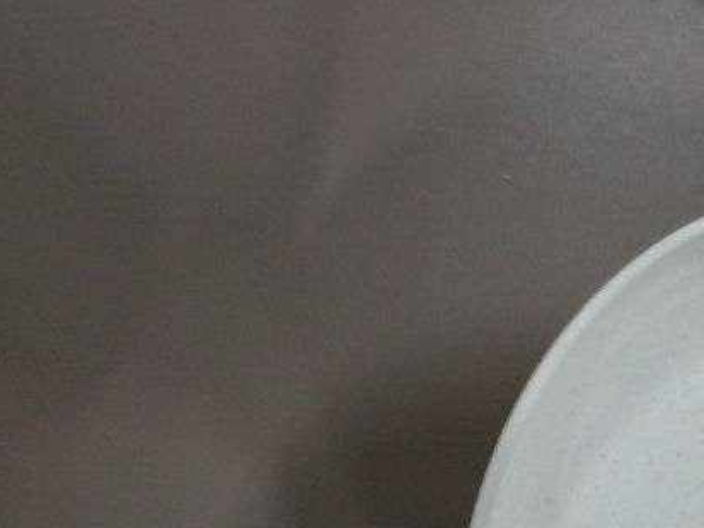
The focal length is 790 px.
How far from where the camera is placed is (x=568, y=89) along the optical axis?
0.25 m

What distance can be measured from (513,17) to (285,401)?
0.451 ft

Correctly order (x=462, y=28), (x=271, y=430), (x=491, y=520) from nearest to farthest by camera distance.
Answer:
(x=491, y=520)
(x=271, y=430)
(x=462, y=28)

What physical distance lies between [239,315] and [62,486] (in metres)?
0.06

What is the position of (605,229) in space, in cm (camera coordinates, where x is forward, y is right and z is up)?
(24.7, 8.1, 1.1)

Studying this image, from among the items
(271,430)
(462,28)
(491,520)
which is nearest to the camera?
(491,520)

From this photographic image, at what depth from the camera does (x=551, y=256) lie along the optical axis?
0.24 metres

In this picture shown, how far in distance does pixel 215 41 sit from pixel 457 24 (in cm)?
7.4

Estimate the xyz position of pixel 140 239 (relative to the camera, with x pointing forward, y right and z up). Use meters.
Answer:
(0.218, -0.057, 0.007)

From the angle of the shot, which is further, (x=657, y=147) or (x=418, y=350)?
(x=657, y=147)

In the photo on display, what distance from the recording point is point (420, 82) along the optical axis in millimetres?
239

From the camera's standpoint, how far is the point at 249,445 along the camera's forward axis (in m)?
0.22

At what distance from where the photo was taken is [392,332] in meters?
0.23

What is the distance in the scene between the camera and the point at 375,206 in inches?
9.17

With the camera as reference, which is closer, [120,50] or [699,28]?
[120,50]

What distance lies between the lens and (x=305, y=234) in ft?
0.75

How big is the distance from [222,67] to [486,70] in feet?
0.26

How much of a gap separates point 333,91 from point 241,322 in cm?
7.2

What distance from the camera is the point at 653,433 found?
7.03 inches

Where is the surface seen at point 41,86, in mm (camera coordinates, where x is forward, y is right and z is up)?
(217, -83, 48)

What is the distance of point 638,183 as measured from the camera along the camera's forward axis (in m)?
0.25

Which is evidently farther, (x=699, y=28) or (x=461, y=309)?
(x=699, y=28)

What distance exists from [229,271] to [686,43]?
0.17 m
